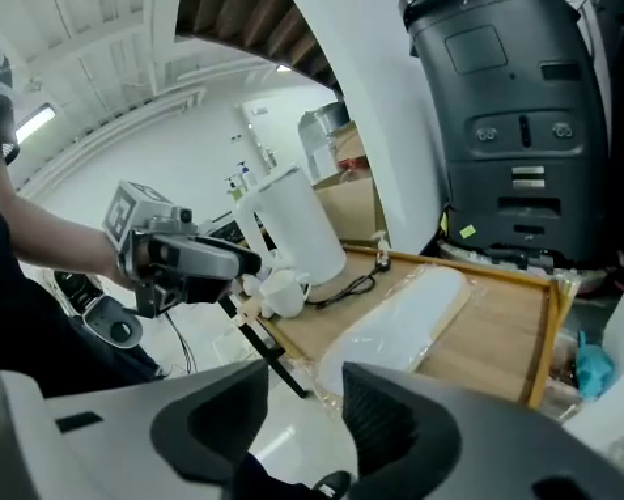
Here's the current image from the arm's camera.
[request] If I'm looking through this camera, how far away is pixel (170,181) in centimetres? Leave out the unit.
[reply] 254.1
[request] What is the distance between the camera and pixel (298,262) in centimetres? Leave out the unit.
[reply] 43.3
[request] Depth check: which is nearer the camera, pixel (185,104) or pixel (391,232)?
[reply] pixel (391,232)
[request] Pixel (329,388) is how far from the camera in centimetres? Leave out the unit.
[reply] 19.4
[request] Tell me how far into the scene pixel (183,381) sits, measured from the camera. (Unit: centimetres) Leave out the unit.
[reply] 6.6
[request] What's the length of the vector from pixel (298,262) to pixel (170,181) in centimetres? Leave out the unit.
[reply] 315.4
